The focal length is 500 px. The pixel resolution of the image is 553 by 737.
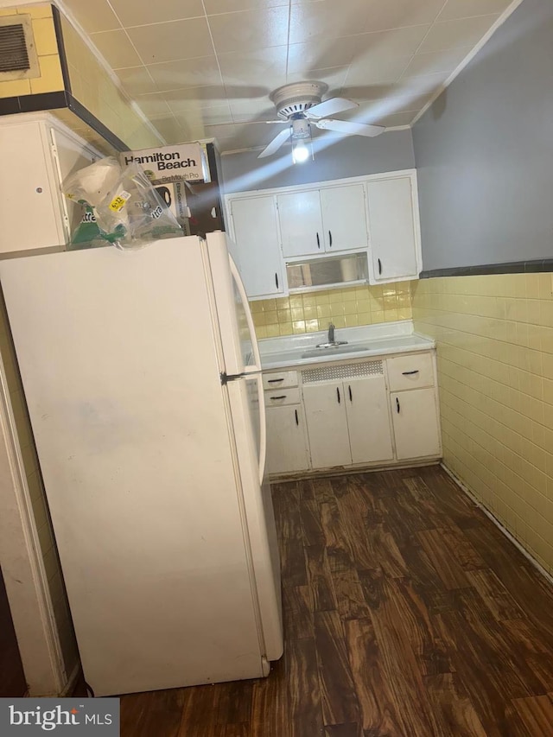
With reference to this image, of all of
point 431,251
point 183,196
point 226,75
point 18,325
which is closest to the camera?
point 18,325

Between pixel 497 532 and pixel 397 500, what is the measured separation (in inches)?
26.4

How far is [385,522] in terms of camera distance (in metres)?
2.94

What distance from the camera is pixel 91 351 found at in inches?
68.2

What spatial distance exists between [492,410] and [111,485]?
199 cm

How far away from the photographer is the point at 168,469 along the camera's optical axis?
1.79 meters

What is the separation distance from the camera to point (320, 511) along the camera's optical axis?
10.5 ft

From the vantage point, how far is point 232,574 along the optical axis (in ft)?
6.00

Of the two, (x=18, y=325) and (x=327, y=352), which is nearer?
(x=18, y=325)

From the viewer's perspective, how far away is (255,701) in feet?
5.90

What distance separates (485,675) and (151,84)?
2.97 metres

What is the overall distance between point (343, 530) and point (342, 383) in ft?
3.53

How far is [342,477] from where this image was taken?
3.70 m

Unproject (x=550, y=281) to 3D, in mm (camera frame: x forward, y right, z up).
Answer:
(2000, 1106, 352)

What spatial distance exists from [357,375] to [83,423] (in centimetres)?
222

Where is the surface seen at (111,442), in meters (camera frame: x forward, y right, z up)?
(1.78, -0.59, -0.27)

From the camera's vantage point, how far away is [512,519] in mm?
2568

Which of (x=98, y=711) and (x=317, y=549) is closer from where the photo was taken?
(x=98, y=711)

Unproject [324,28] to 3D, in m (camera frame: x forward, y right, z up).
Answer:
(2.16, 0.21, 1.48)

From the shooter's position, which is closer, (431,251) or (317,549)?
(317,549)

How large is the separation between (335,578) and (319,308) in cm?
221

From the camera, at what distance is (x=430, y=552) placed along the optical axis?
2568mm

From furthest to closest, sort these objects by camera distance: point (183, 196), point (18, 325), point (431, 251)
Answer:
point (431, 251) > point (183, 196) > point (18, 325)
